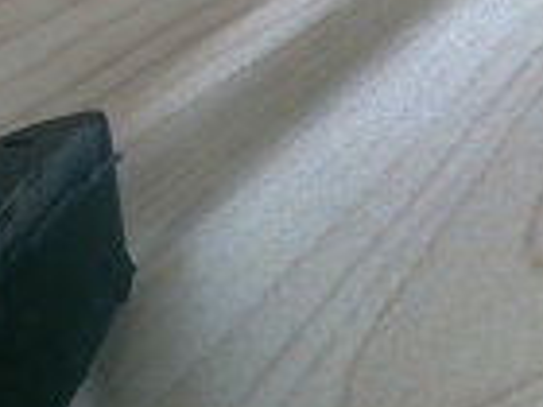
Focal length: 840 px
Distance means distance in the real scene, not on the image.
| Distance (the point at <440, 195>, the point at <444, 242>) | 0.006m |
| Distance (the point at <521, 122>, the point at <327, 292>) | 0.033m |
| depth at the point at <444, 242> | 0.101m |
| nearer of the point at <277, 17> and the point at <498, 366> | the point at <498, 366> |
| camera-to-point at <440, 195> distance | 0.103m |
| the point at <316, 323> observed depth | 0.099m |
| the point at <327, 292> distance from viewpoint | 0.101m |
